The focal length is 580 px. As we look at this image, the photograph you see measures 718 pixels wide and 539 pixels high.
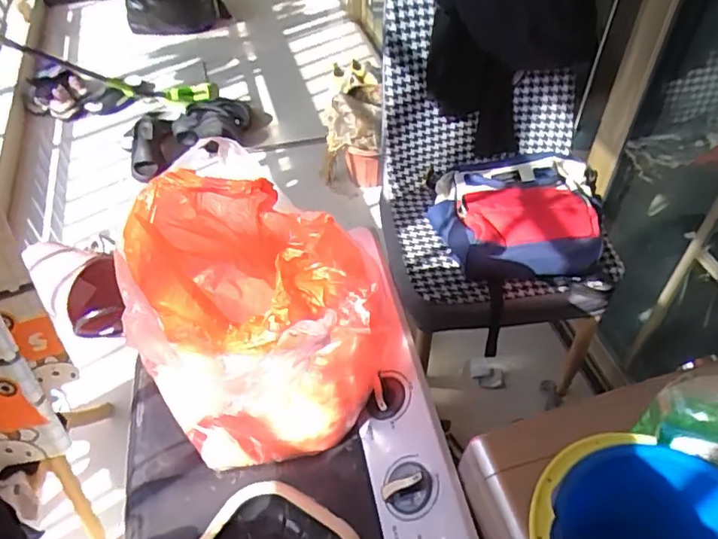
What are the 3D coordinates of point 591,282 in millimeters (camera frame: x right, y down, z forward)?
(447, 25, 1105)

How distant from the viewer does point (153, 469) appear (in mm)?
670

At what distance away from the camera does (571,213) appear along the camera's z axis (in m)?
1.045

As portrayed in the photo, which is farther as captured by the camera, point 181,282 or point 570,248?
point 570,248

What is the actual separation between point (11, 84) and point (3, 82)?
0.131 ft

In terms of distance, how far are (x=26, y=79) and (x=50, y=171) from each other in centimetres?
33.2

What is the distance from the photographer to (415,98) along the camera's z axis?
3.752 feet

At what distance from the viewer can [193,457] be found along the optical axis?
67.7cm

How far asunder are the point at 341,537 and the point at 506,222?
25.80 inches

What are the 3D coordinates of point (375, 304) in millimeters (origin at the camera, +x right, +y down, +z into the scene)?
(18, 39, 645)

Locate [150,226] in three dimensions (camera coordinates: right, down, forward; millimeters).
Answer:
(-219, -46, 606)

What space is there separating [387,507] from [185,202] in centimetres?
39.5

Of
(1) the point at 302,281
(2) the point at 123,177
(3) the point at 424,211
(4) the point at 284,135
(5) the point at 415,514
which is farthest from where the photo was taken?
(4) the point at 284,135

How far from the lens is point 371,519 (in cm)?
61.9

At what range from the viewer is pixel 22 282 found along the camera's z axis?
3.425 feet

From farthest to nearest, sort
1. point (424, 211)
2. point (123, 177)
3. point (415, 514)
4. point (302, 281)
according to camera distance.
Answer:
point (123, 177) > point (424, 211) > point (302, 281) > point (415, 514)

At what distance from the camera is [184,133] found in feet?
6.573

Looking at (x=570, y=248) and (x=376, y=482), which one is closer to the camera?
(x=376, y=482)

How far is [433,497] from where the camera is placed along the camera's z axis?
603 mm

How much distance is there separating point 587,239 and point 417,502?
0.618m

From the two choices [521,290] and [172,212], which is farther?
[521,290]

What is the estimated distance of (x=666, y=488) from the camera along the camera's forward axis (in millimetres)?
427

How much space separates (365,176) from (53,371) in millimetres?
1072
